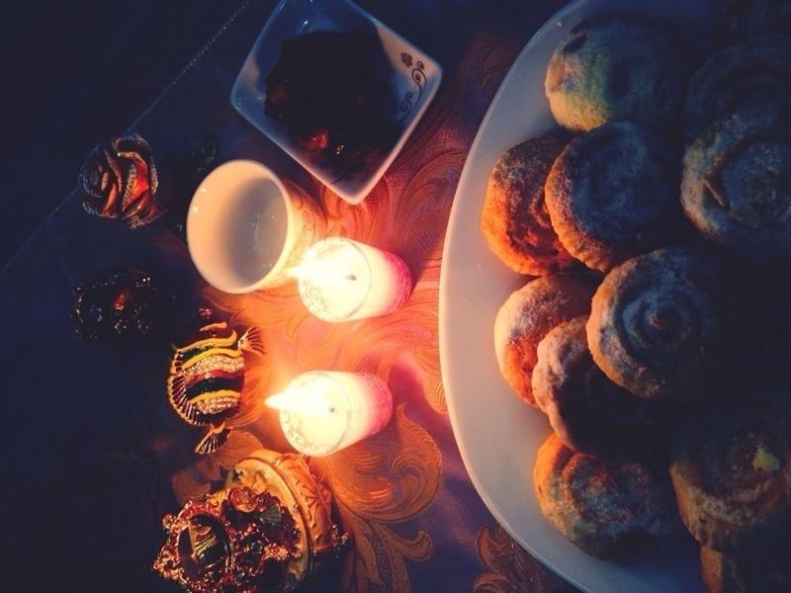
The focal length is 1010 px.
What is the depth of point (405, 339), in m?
0.50
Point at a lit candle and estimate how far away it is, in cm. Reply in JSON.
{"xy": [332, 410], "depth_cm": 47.6}
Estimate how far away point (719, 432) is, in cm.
37.9
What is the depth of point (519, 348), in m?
0.42
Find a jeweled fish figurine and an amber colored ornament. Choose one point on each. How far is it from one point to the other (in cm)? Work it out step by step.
Jeweled fish figurine: pixel (210, 377), depth ≈ 51.3 cm
Amber colored ornament: pixel (123, 182), depth ≈ 53.1 cm
Gap across the image ≈ 11.2 cm
Depth gap = 53.1 - 51.3 = 1.8 cm
Distance = √(gap across the image² + depth gap²) = √(11.2² + 1.8²) = 11.3 cm
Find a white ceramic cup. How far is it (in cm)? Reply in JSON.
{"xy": [249, 227], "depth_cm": 52.9}
